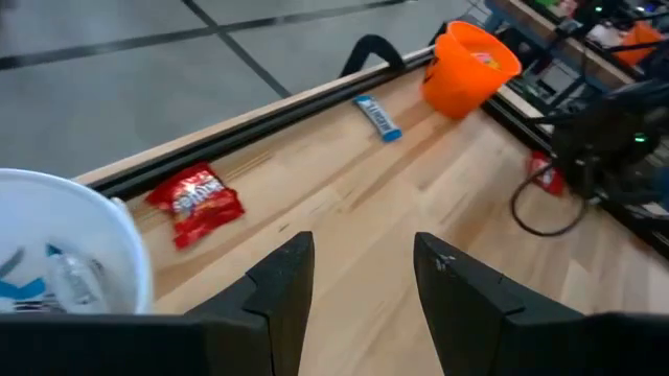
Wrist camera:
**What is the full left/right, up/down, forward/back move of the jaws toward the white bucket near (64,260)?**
18.4 centimeters to the left, 5.9 centimeters down, 8.8 centimeters forward

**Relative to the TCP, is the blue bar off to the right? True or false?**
true

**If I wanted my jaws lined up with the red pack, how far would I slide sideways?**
14.3 centimeters to the left

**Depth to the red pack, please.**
approx. 31.5 centimeters

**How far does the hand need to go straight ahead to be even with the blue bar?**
approx. 42.2 centimeters

